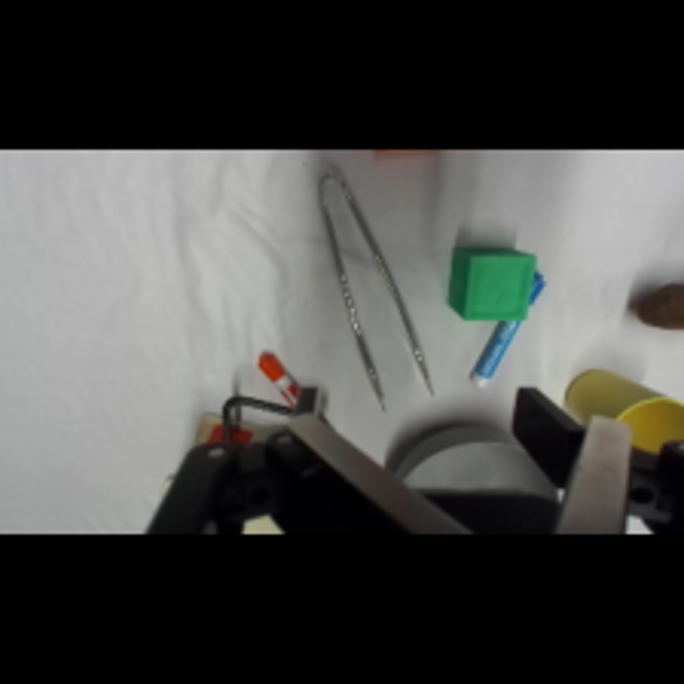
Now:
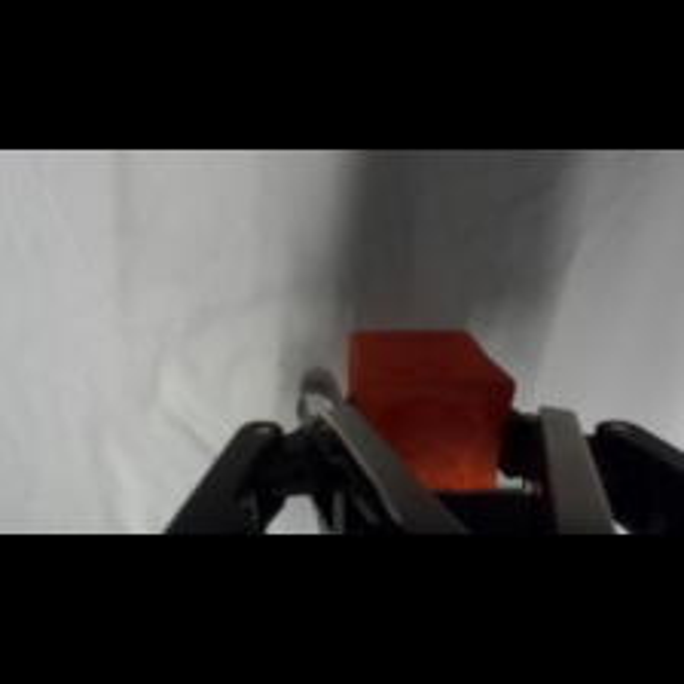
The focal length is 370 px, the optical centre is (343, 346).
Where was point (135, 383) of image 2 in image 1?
[207, 191]
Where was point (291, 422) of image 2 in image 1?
[315, 210]
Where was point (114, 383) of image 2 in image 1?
[192, 192]
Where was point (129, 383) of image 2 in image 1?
[203, 191]
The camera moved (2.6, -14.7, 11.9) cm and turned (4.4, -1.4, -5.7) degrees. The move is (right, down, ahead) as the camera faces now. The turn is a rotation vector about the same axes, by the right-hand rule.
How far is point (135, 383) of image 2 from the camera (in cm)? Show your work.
In image 1: (207, 191)
Lens distortion: small
Corrected for the turn = (207, 191) rotated by (-4.4, 1.4, 5.7) degrees = (235, 213)
Disparity in y = 213 − 383 = -170 px
Pixels from centre = 213 − 346 = -133 px
Depth = (focal length × move down − pixels from centre × move ahead) ÷ disparity = (370 × (-14.7) − (-133) × 11.9) ÷ (-170) = (-5439 − (-1582.7)) ÷ (-170) = -3856.3 ÷ (-170) = 22.7 cm
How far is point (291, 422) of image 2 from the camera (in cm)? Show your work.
In image 1: (315, 210)
Lens distortion: small
Corrected for the turn = (315, 210) rotated by (-4.4, 1.4, 5.7) degrees = (337, 240)
Disparity in y = 240 − 422 = -182 px
Pixels from centre = 240 − 346 = -106 px
Depth = (focal length × move down − pixels from centre × move ahead) ÷ disparity = (370 × (-14.7) − (-106) × 11.9) ÷ (-182) = (-5439 − (-1261.4)) ÷ (-182) = -4177.6 ÷ (-182) = 23.0 cm
